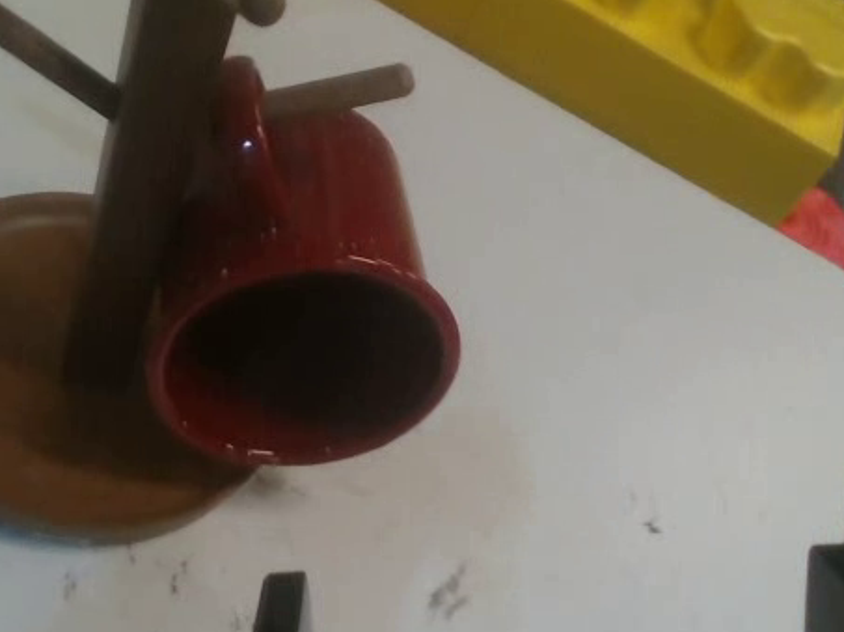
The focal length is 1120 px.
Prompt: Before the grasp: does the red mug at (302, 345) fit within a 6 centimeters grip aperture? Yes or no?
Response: No.

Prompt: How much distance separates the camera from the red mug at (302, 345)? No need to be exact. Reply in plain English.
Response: Seen from the camera, the red mug at (302, 345) lies at a depth of 41 centimeters.

